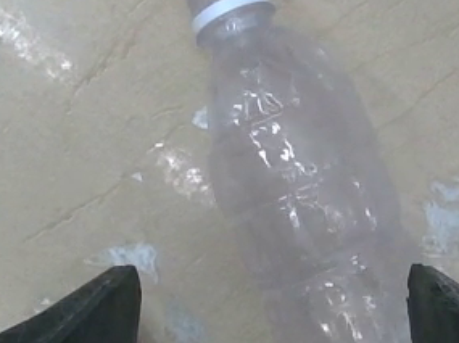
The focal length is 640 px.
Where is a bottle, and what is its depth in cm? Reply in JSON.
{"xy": [303, 190], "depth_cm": 21.8}
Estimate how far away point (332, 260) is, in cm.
22.0
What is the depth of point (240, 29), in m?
0.231
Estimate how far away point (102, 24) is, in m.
0.269
